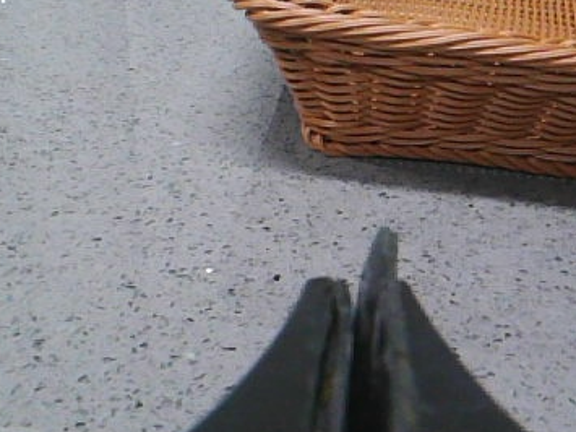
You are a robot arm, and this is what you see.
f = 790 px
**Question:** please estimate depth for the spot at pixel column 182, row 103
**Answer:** 0.354 metres or so.

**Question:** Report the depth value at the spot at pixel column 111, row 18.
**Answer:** Close to 0.443 metres.

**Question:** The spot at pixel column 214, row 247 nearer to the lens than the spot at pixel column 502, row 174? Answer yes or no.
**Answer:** Yes

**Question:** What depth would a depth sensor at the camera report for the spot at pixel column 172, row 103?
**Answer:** The depth is 0.353 metres.

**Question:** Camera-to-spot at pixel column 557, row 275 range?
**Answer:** Around 0.259 metres.

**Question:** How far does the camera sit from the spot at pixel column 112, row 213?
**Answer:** 0.275 metres.

